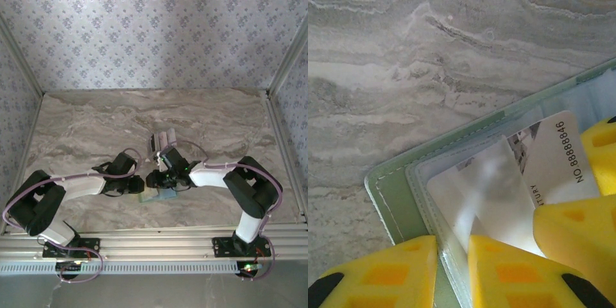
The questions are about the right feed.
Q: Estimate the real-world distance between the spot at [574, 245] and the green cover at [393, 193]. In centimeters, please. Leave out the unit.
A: 5.7
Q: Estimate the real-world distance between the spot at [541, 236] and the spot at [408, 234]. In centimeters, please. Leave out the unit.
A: 4.5
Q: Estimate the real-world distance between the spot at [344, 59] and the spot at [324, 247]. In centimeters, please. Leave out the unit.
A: 5.9
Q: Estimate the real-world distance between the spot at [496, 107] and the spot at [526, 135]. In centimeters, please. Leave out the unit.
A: 1.8
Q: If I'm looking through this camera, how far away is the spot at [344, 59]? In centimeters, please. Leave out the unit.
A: 7.2
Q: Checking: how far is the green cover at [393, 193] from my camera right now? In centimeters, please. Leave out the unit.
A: 8.4
